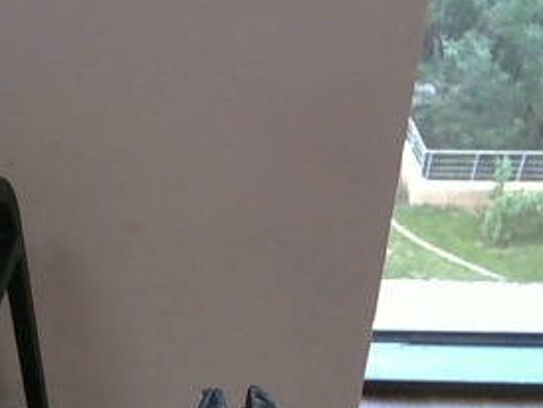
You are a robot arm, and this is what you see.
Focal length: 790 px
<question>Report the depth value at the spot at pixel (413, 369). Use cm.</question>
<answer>Somewhere near 100.5 cm.</answer>
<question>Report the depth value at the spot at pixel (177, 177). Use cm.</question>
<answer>Somewhere near 48.1 cm.</answer>
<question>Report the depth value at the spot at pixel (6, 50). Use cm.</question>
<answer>Somewhere near 43.5 cm.</answer>
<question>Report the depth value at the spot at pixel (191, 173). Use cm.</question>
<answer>Somewhere near 48.0 cm.</answer>
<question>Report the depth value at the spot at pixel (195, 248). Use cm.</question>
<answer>Somewhere near 50.5 cm.</answer>
